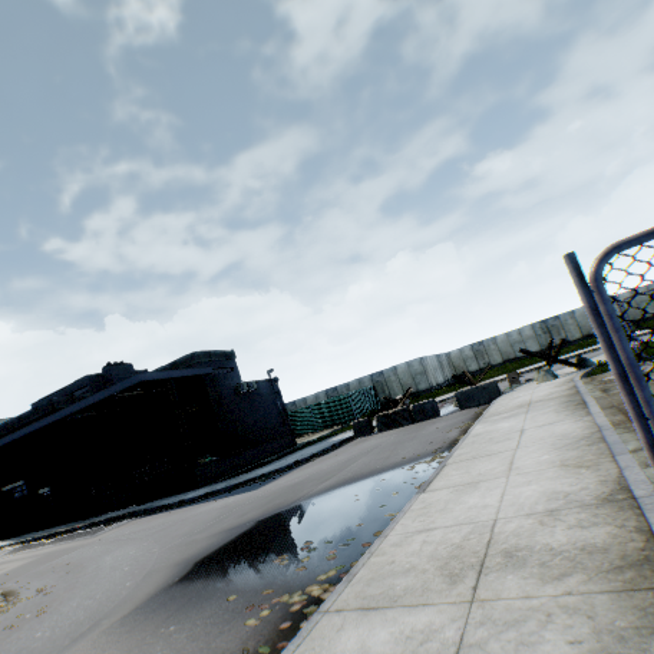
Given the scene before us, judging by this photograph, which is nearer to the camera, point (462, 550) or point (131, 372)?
point (462, 550)

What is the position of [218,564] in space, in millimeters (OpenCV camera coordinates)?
(-1883, 4136, 7494)

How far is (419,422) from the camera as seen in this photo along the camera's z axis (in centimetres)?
2161

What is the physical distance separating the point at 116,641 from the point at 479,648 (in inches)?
186

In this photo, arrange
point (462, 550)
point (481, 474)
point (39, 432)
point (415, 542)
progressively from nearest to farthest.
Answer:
point (462, 550) < point (415, 542) < point (481, 474) < point (39, 432)

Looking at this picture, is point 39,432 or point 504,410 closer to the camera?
point 504,410

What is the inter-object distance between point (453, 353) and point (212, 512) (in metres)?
42.6

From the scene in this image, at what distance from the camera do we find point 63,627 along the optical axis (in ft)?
21.2

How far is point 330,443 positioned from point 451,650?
786 inches

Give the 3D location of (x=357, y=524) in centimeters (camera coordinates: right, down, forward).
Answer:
(48, 332, 750)

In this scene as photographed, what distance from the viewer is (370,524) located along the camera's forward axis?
23.9ft

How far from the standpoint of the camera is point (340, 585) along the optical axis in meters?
4.62

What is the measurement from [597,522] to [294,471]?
14251 millimetres

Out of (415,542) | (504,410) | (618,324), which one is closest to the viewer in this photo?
(618,324)

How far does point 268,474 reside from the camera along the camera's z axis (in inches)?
725

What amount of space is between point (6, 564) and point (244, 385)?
1505 cm

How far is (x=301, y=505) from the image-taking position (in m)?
10.4

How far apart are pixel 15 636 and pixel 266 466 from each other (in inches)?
576

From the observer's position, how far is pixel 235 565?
7.12 meters

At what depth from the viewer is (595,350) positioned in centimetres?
3334

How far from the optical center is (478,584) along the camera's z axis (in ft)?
12.7

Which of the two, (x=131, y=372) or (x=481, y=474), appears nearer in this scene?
(x=481, y=474)

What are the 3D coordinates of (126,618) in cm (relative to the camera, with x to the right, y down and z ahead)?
(-288, 422, 604)
